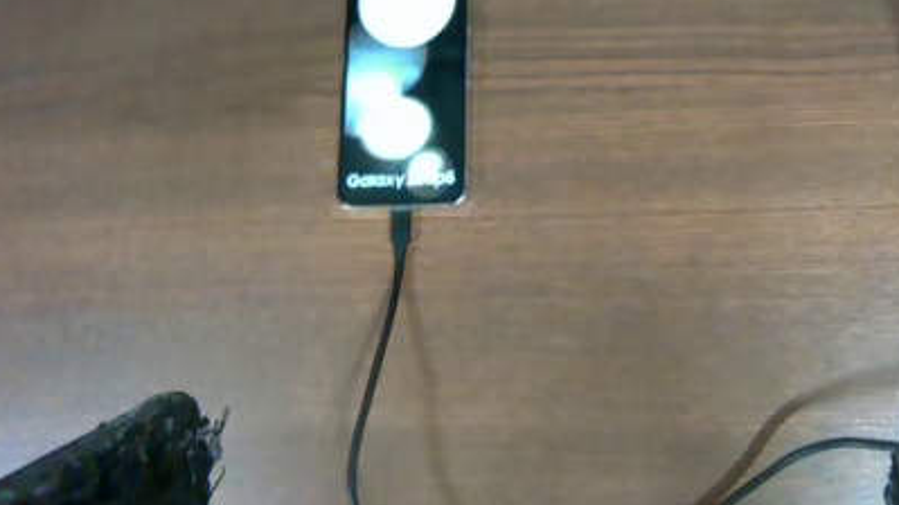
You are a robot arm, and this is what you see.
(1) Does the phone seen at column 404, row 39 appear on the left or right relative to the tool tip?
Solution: left
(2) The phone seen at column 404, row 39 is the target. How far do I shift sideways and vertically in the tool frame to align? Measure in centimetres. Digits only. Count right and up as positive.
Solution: [-9.1, -3.3]
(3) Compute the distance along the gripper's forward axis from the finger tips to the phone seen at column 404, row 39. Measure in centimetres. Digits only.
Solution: 33.3
